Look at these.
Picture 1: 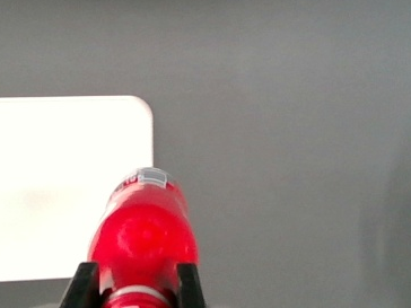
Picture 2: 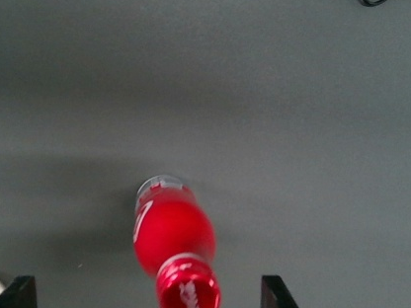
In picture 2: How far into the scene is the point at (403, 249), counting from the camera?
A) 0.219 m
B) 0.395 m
B)
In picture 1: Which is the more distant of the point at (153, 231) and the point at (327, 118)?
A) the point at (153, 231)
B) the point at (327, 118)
B)
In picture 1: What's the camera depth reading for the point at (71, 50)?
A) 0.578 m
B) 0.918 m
A)
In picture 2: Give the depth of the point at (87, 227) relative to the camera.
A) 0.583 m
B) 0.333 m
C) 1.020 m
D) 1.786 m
B)
